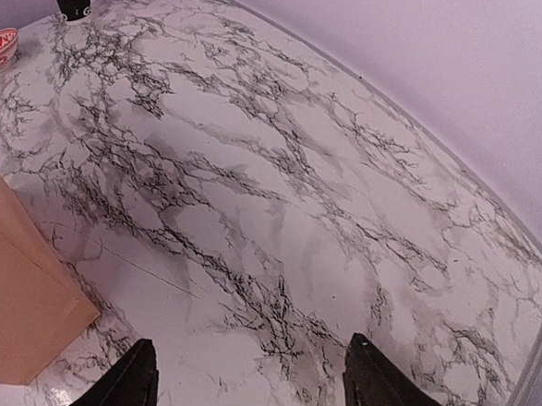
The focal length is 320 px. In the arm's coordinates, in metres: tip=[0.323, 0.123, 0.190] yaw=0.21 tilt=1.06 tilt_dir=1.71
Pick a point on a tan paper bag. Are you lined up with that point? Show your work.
Tan paper bag: at (25, 310)
Spot straight below the gripper: (227, 376)
Error right in the image ~ -0.139 m
Error up in the image ~ 0.023 m
Image right, in the arm's axes = (cos(yaw), sin(yaw)) = (cos(0.21), sin(0.21)) = (0.978, 0.208)
Image up, in the arm's axes = (-sin(yaw), cos(yaw)) = (-0.208, 0.978)
Move = error right * image right + error up * image up = -0.139 * (0.978, 0.208) + 0.023 * (-0.208, 0.978) = (-0.141, -0.006) m
New position = tip + move = (0.323, 0.123) + (-0.141, -0.006) = (0.182, 0.117) m
Length of the move = sqrt((-0.141)**2 + (-0.006)**2) = 0.141 m
Lined up (within 0.02 m)? 0.141 >= 0.02, so no
